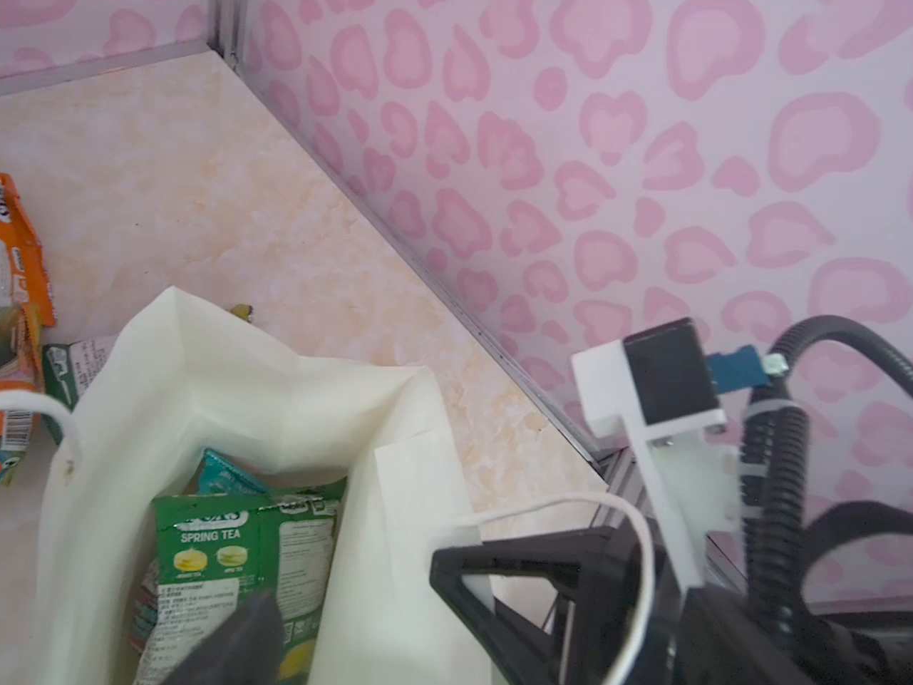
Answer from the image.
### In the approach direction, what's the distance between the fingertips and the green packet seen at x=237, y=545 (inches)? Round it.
Approximately 5 in.

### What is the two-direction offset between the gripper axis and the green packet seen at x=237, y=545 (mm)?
142 mm to the left and 138 mm down.

